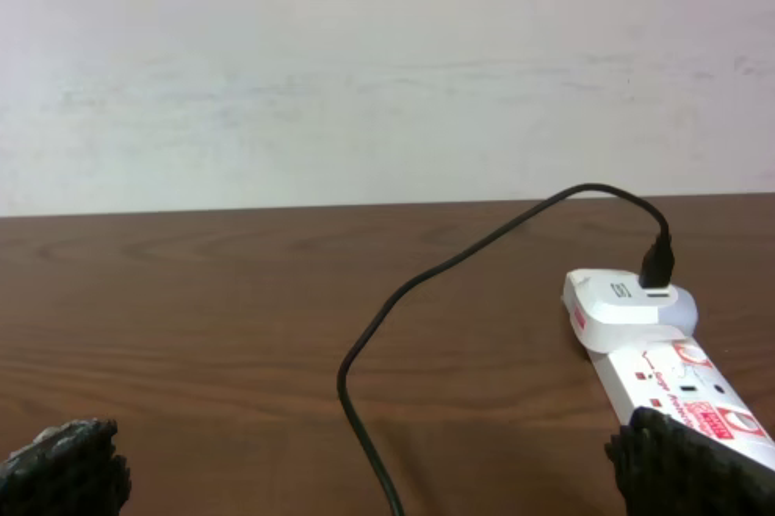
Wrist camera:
[INFO] fingertip plane to the white adapter located at (622,297) (mm): 211
[INFO] the white adapter located at (622,297) L/R of the gripper: right
[INFO] the socket located at (672,376) left/right from fingers (mm): 188 right
[INFO] approach-axis distance from the fingertips to the socket located at (672,376) (mm): 178
